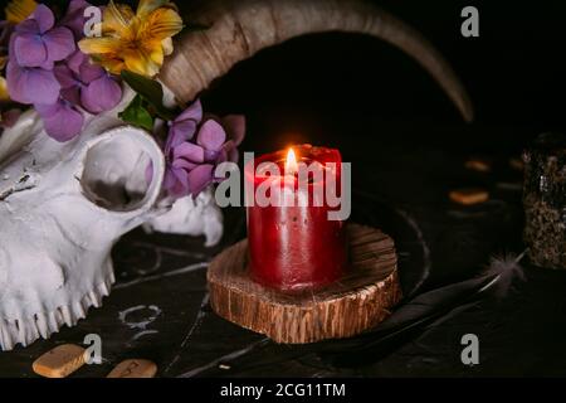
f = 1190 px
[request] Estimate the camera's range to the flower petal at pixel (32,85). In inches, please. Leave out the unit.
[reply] 25.3
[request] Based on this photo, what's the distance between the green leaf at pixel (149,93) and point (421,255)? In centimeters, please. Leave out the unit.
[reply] 19.9
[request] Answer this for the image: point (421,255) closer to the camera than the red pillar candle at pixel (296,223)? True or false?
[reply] False.
